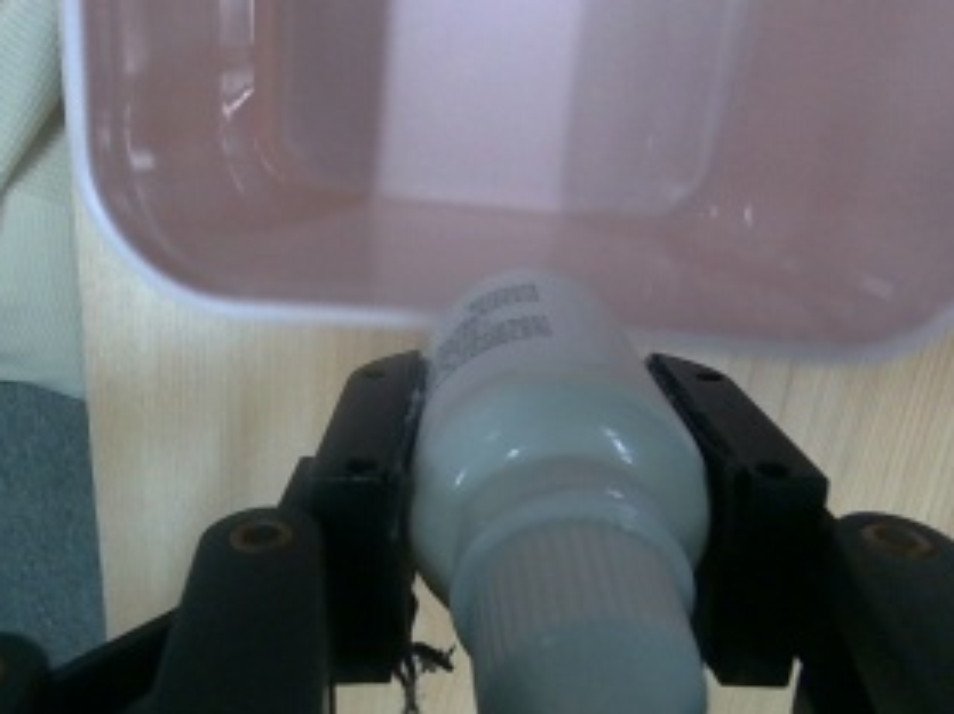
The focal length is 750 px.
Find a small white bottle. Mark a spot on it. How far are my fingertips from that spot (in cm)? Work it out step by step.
Where the fingertips would meet: pixel (517, 441), depth: about 11.2 cm
Small white bottle: pixel (557, 513), depth: about 6.9 cm
Ahead = object depth - fingertip depth = 6.9 - 11.2 = -4.3 cm
Right of the fingertips: about 0.0 cm
Down from the fingertips: about 0.4 cm
Total distance = sqrt(ahead^2 + right^2 + down^2) = sqrt((-4.3)^2 + 0.0^2 + 0.4^2) = 4.3 cm
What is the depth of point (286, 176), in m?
0.23
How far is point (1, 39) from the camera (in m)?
0.24
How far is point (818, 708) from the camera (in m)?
0.07
